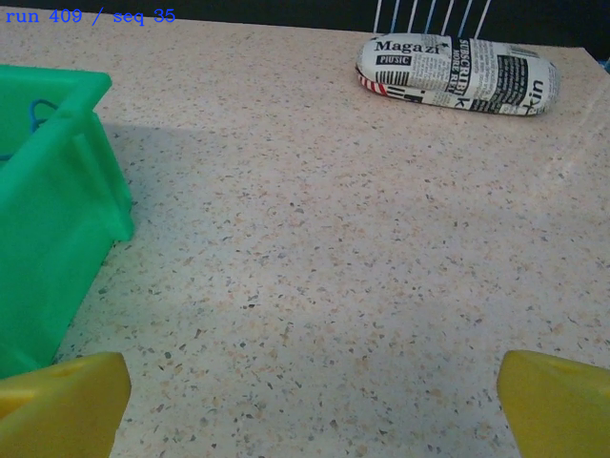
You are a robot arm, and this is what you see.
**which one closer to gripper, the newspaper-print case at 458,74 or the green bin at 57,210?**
green bin

